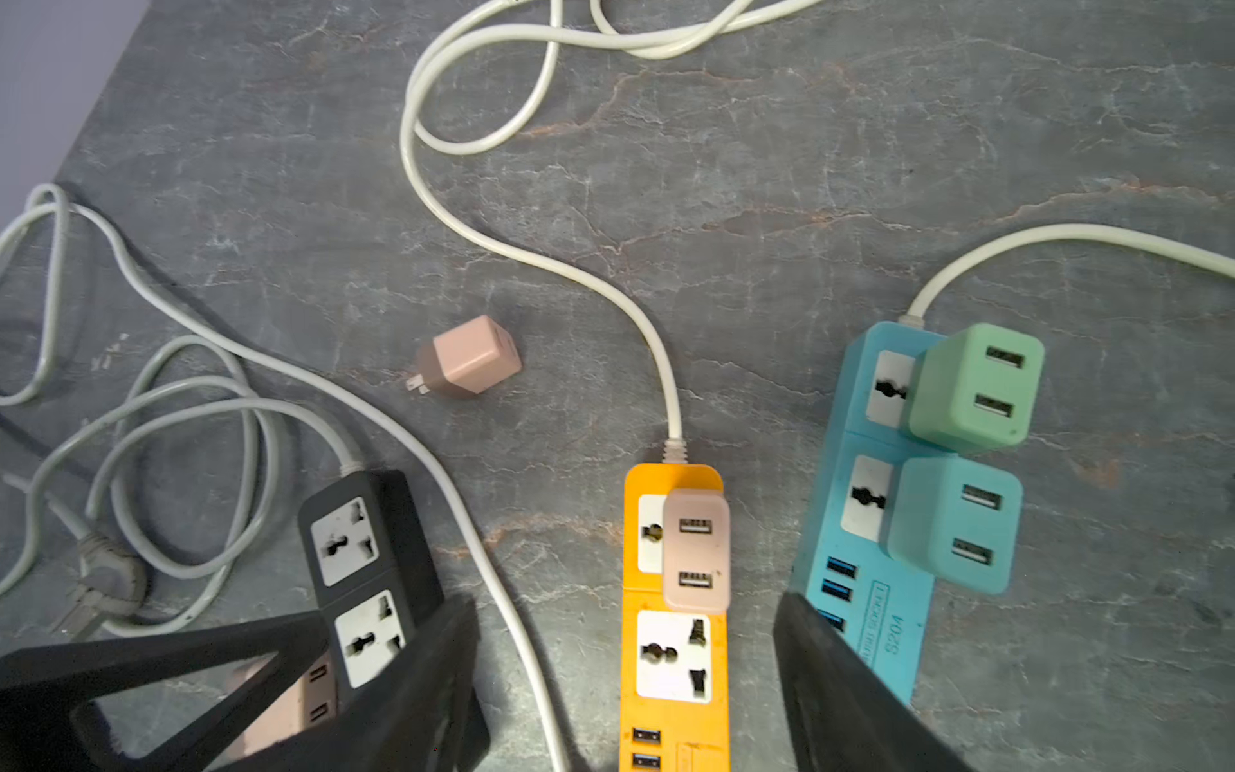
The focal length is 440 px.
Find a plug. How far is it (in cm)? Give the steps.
Pixel: (958, 500)
Opposite edges: (939, 577), (974, 461)
Size in the image = sqrt((974 - 939)^2 + (577 - 461)^2) = 121 px
Real size: about 4.0 cm
Distance = focal length * real size / size in the image = 440 * 4.0 / 121 = 14.5 cm
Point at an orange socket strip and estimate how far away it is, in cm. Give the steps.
Pixel: (675, 733)
Opposite edges: (622, 617), (726, 617)
Size in the image = 726 - 622 = 104 px
Real size: about 4.8 cm
Distance = focal length * real size / size in the image = 440 * 4.8 / 104 = 20.3 cm
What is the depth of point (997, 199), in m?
0.248
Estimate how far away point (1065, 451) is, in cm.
21.7
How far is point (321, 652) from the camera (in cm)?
16.6
